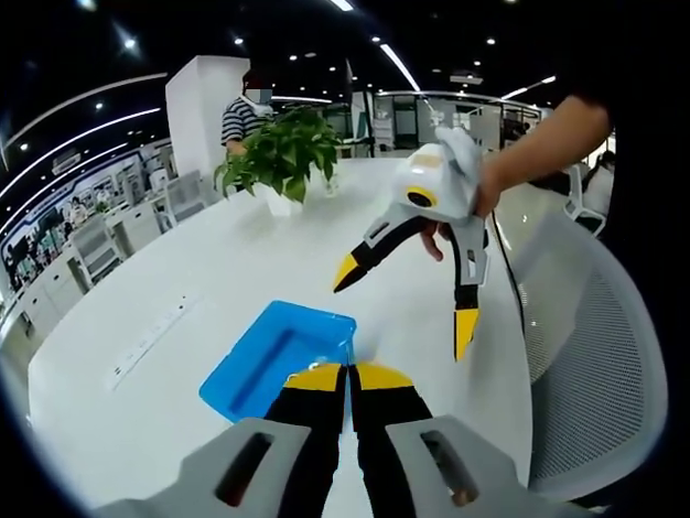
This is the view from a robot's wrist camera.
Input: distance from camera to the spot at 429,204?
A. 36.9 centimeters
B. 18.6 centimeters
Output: B.
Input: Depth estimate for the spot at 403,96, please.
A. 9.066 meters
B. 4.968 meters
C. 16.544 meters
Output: B.
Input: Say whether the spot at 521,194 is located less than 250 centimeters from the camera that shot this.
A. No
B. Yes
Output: A.
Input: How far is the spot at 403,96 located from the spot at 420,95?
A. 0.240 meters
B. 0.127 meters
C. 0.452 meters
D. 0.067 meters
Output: C.
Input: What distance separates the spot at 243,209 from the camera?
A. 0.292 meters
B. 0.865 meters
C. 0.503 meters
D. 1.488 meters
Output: B.
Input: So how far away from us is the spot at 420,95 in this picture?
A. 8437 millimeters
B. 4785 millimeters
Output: B.
